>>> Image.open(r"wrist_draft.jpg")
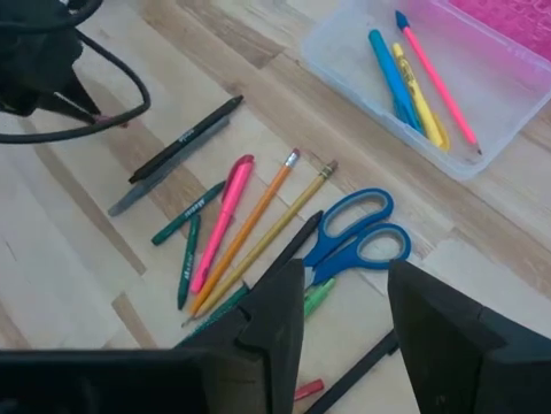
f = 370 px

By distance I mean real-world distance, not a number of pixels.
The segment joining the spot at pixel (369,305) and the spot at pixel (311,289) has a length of 5.0 cm.
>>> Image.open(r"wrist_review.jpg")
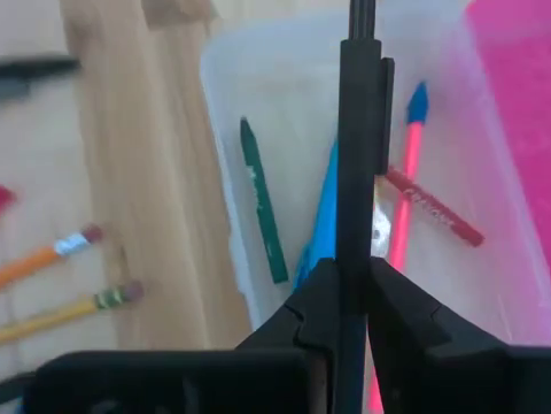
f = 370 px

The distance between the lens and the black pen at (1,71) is 20.6 cm.
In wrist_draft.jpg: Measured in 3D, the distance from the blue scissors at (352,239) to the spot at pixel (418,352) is 24.2 cm.
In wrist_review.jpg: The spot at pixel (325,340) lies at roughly 6.1 cm from the camera.
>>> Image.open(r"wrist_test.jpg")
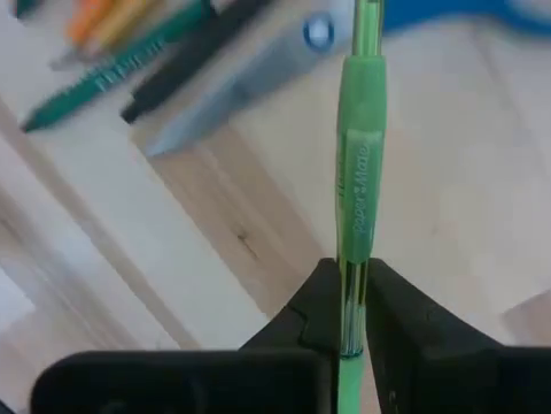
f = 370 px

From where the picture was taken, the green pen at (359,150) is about 8.9 cm away.
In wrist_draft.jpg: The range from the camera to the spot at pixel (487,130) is 33.0 cm.
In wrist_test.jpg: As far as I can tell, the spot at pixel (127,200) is 16.2 cm from the camera.
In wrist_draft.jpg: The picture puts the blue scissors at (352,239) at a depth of 32.0 cm.
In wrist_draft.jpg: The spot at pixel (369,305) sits 30.2 cm from the camera.
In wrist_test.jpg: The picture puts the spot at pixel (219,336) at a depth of 17.6 cm.
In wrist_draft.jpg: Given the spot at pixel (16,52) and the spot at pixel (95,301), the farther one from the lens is the spot at pixel (95,301).
